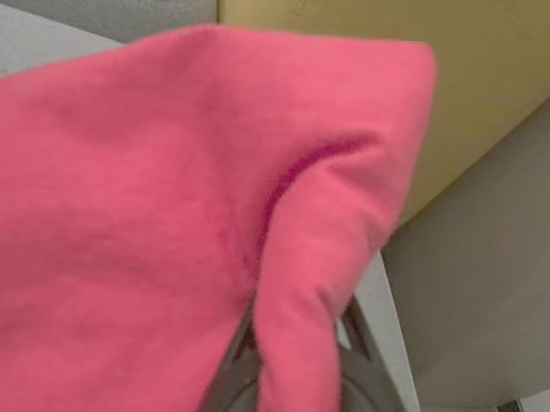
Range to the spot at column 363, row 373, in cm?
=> Approximately 7.0 cm.
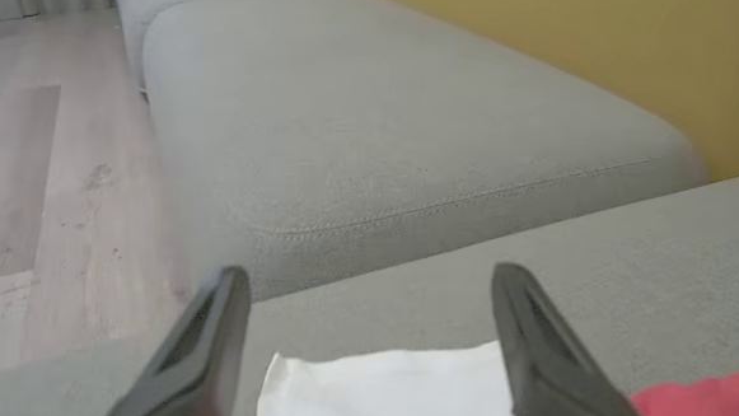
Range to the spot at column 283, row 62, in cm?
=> Approximately 88.3 cm.
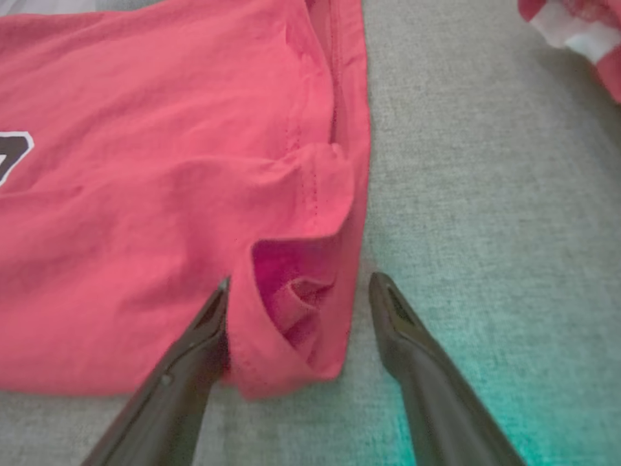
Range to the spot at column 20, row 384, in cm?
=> Approximately 9.3 cm.
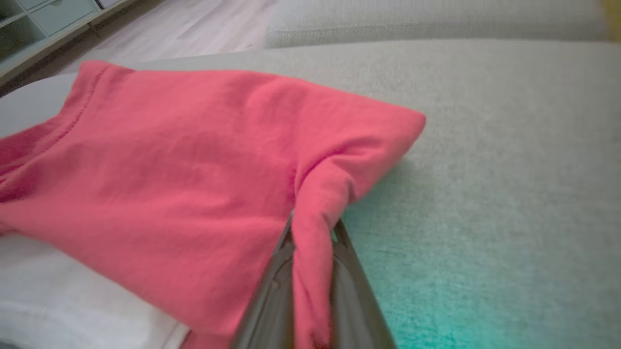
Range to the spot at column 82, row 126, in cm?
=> Approximately 12.6 cm.
